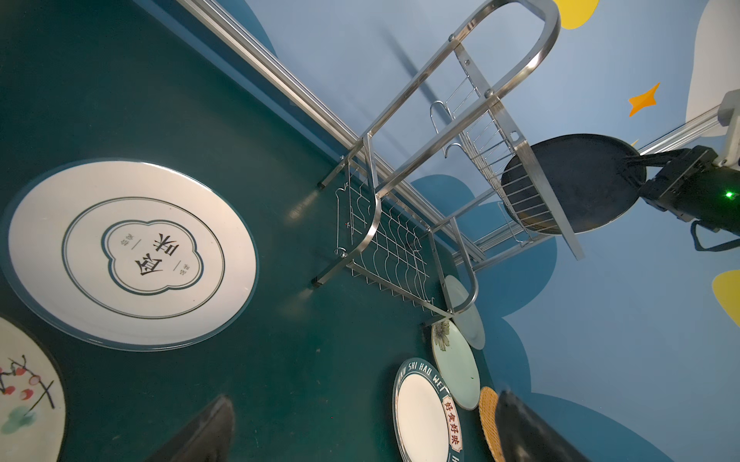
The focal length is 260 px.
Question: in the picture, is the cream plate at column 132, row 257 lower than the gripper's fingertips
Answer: No.

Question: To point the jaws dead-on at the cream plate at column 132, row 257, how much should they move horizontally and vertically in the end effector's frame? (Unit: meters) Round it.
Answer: The gripper should go 0.23 meters to the left and 0.03 meters down.

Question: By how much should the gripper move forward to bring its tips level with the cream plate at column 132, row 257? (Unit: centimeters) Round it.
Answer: 16 centimeters along the approach axis.

